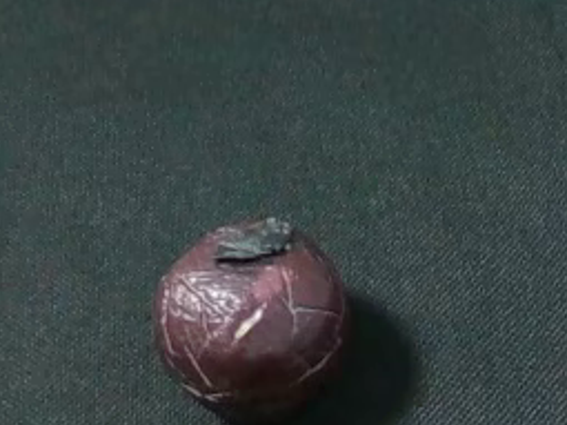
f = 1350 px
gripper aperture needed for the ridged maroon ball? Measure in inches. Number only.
2.2

